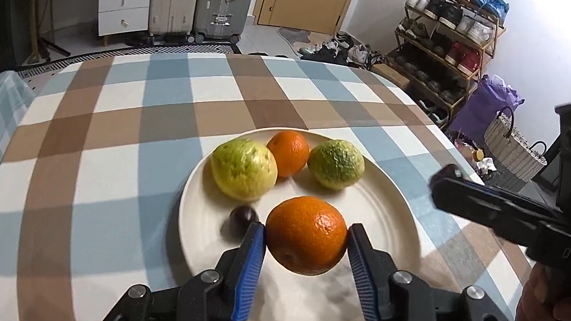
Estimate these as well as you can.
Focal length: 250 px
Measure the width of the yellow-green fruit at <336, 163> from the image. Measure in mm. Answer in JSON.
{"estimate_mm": 47}
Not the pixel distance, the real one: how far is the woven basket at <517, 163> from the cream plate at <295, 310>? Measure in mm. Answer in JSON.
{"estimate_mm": 1128}
